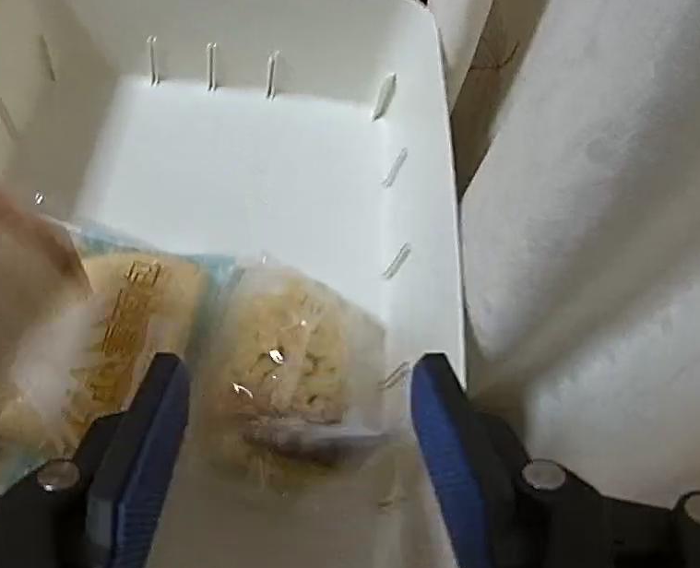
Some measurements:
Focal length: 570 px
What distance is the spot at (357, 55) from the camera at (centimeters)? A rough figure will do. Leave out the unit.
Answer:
32
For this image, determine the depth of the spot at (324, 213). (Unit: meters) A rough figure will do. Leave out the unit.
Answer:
0.31
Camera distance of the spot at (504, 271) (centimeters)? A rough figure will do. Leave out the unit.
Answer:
18
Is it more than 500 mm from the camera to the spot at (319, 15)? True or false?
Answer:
False
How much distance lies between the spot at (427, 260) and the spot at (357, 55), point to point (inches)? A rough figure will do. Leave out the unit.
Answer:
6
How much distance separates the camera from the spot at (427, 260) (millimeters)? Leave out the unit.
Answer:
244
